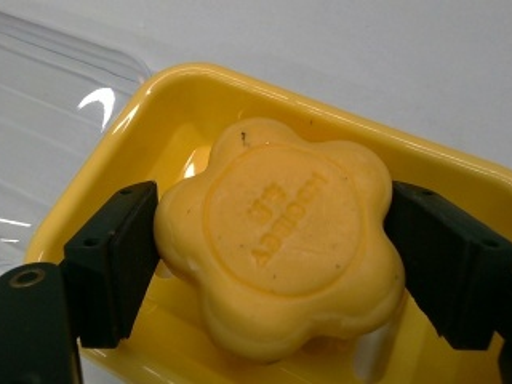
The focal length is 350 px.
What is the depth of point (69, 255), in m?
0.064
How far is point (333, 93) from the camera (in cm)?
15.3
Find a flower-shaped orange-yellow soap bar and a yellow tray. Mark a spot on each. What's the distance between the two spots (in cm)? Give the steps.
Flower-shaped orange-yellow soap bar: at (271, 236), depth ~ 8.1 cm
Yellow tray: at (197, 96), depth ~ 12.0 cm
Difference across the image ~ 4.8 cm
Depth difference = 12.0 - 8.1 = 3.9 cm
Distance = sqrt(difference across the image**2 + depth difference**2) = sqrt(4.8**2 + 3.9**2) = 6.2 cm
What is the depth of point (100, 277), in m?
0.064
